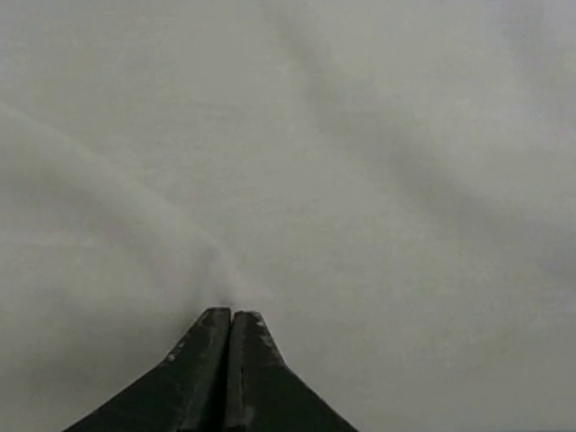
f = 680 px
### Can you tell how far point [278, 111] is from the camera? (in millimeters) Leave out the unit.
164

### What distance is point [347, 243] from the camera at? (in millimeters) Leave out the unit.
164

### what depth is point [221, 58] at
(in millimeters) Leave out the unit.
164

